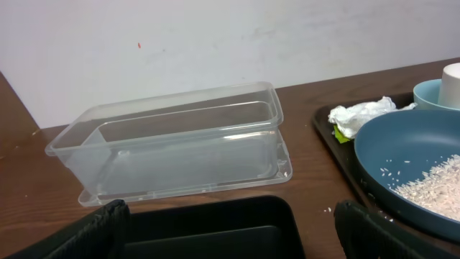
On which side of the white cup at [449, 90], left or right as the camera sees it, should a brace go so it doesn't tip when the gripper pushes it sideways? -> right
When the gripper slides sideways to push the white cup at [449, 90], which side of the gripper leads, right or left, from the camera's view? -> right
